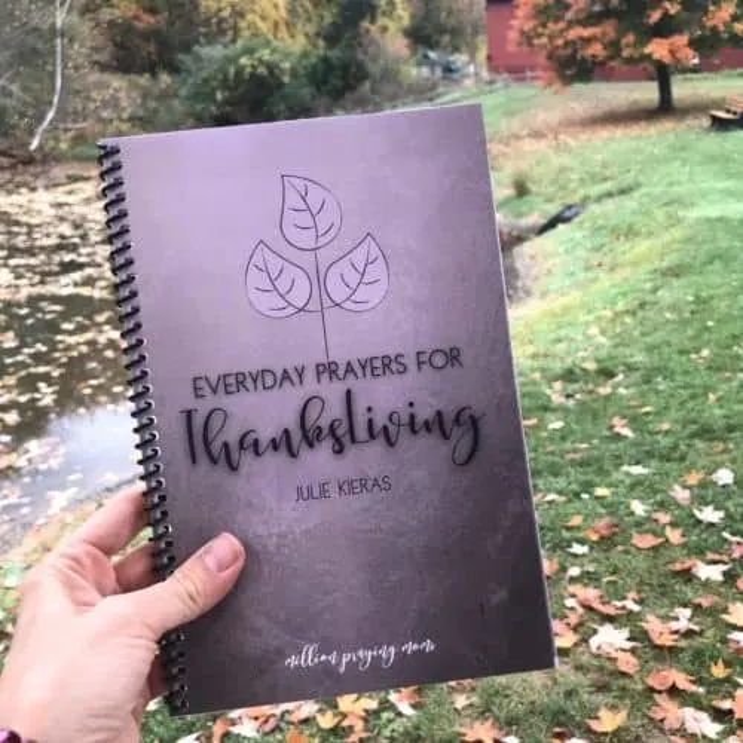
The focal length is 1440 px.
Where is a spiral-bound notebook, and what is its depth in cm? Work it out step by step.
Position in the image: (329, 400)
Edges: (275, 124), (382, 685)
Apparent span = sqrt((382 - 275)^2 + (685 - 124)^2) = 571 px
Real span ≈ 21.3 cm
Distance from the camera = focal length * real span / apparent span = 1440 * 21.3 / 571 = 53.7 cm
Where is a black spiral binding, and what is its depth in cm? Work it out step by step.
Position in the image: (143, 406)
Edges: (107, 143), (183, 714)
Apparent span = sqrt((183 - 107)^2 + (714 - 143)^2) = 576 px
Real span ≈ 21.2 cm
Distance from the camera = focal length * real span / apparent span = 1440 * 21.2 / 576 = 53.0 cm
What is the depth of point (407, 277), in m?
0.535
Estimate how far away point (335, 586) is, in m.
0.541
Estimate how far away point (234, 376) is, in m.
0.532
